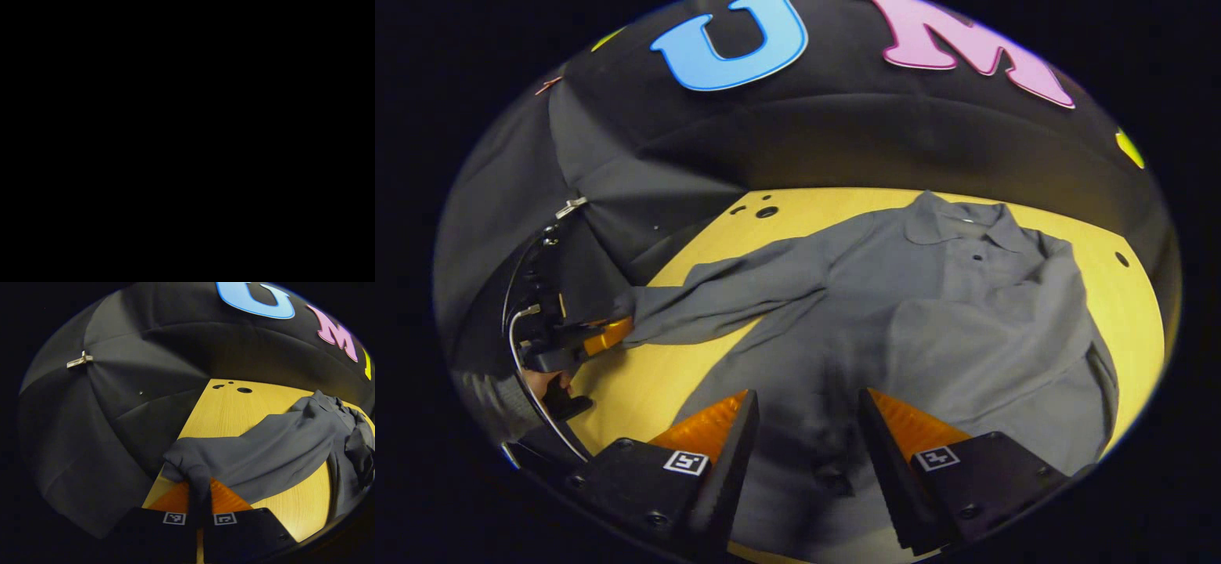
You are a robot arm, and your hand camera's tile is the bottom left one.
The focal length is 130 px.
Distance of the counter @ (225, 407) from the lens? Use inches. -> Roughly 11.7 in.
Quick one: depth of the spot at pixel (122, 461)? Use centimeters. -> That's 40.9 cm.
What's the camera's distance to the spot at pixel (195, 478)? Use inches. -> Close to 5.1 in.
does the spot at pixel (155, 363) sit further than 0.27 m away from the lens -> Yes.
